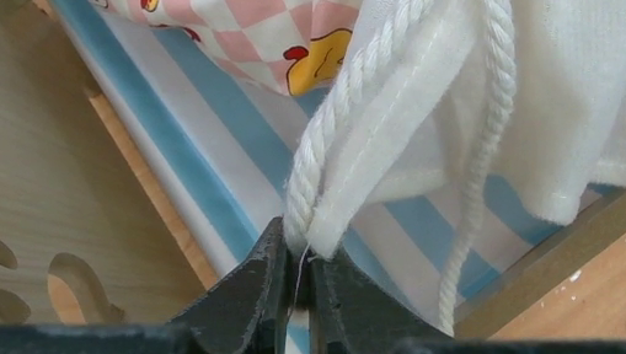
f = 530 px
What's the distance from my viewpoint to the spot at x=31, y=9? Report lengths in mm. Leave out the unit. 373
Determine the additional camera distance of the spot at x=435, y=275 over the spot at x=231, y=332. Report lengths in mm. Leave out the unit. 182
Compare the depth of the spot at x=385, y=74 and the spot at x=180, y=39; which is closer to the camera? spot at x=385, y=74
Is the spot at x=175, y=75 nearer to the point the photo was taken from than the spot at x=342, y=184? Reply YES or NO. NO
